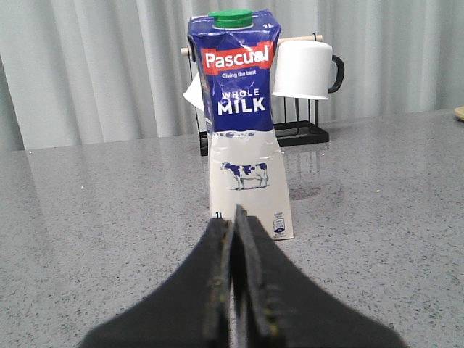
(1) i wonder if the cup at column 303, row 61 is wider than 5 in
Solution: No
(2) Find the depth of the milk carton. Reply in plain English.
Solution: The camera sees the milk carton at a depth of 10.6 in.
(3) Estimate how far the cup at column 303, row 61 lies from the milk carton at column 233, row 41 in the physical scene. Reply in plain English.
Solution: The distance of the milk carton at column 233, row 41 from the cup at column 303, row 61 is about 11.8 in.
